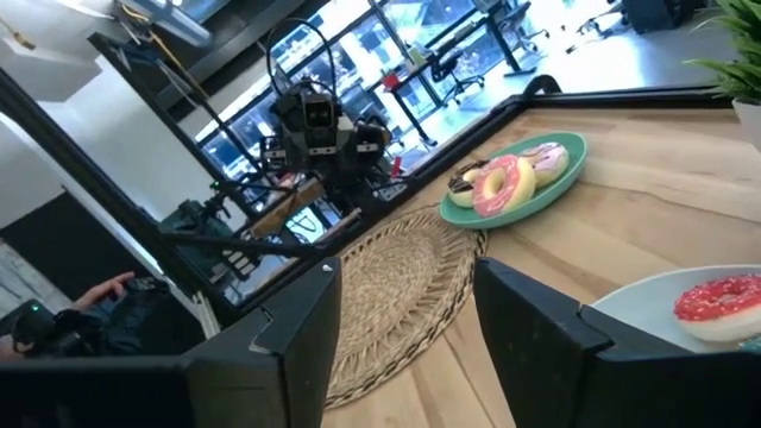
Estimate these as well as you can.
Question: Tell me the up/down offset of the red donut located at (717, 309) relative to the end effector's line of sight in the wrist image.
Answer: The vertical component of the red donut located at (717, 309)'s offset from the gripper axis, in the wrist image, is 0.066 m down.

Question: From fingertips to the teal plate located at (484, 224), what's the distance?
Answer: Right now, the teal plate located at (484, 224) is 0.366 m from the gripper tips.

Question: Give the straight-line distance between the pink donut located at (505, 182) and the tool tip.
Answer: Measured from the fingertips, the pink donut located at (505, 182) is 0.384 m away.

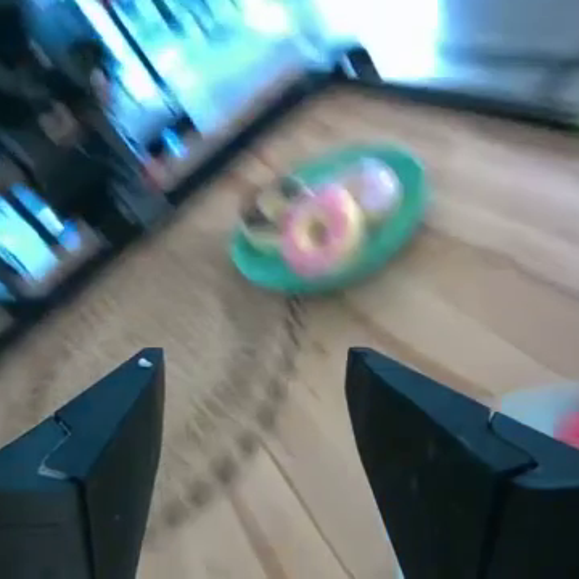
Question: From fingertips to the teal plate located at (262, 267), what's the distance?
Answer: Right now, the teal plate located at (262, 267) is 0.413 m from the gripper tips.

Question: Give the straight-line distance between the pink donut located at (324, 227) and the tool tip.
Answer: Measured from the fingertips, the pink donut located at (324, 227) is 0.383 m away.

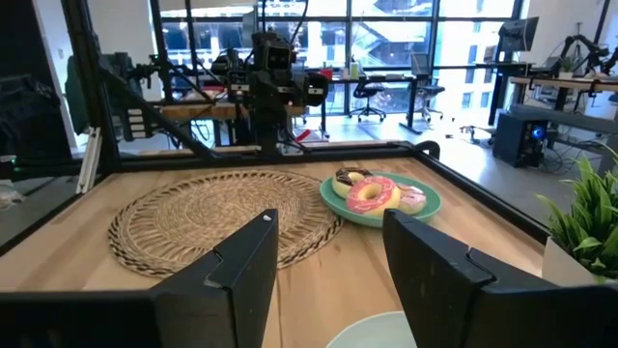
Question: From fingertips to the teal plate located at (335, 202), what's the distance?
Answer: Right now, the teal plate located at (335, 202) is 0.418 m from the gripper tips.

Question: Give the straight-line distance between the pink donut located at (374, 194) and the tool tip.
Answer: Measured from the fingertips, the pink donut located at (374, 194) is 0.399 m away.

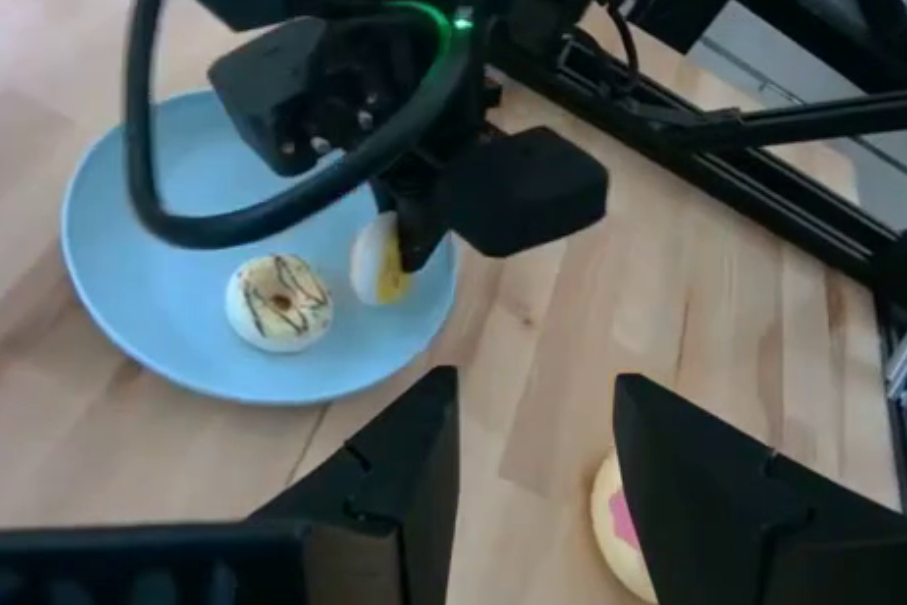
Question: From fingertips to the blue plate located at (150, 283), what's the distance?
Answer: Right now, the blue plate located at (150, 283) is 0.245 m from the gripper tips.

Question: Give the straight-line distance between the small yellow donut located at (607, 517) and the tool tip.
Answer: Measured from the fingertips, the small yellow donut located at (607, 517) is 0.219 m away.

